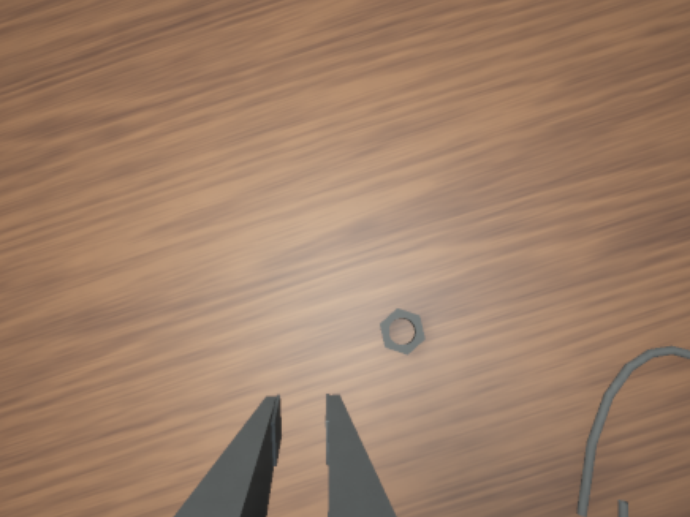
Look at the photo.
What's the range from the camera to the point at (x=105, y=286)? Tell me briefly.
The point at (x=105, y=286) sits 394 mm from the camera.
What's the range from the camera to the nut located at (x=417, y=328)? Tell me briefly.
The nut located at (x=417, y=328) sits 352 mm from the camera.
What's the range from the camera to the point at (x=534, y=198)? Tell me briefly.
The point at (x=534, y=198) sits 379 mm from the camera.
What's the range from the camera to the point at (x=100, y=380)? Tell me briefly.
The point at (x=100, y=380) sits 381 mm from the camera.
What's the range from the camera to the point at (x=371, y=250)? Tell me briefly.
The point at (x=371, y=250) sits 382 mm from the camera.
